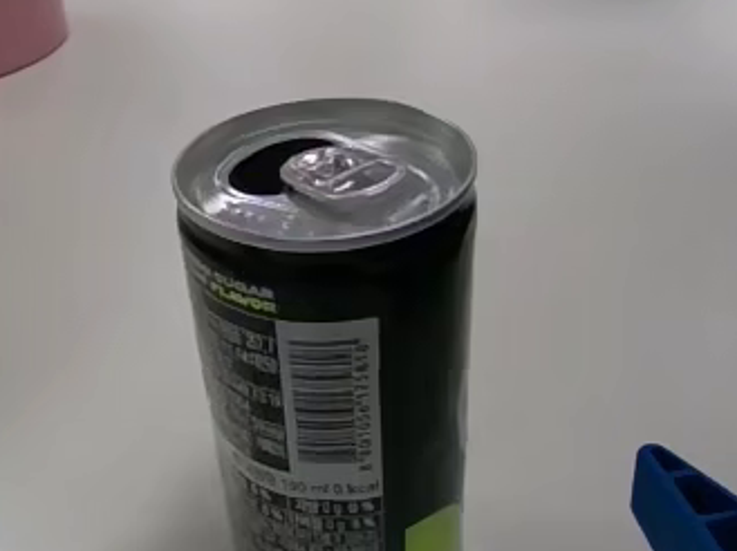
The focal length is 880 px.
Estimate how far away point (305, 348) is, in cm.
14.3
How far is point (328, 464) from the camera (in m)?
0.16
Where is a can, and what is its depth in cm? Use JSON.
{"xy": [332, 287], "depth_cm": 13.6}
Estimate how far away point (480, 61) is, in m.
0.46
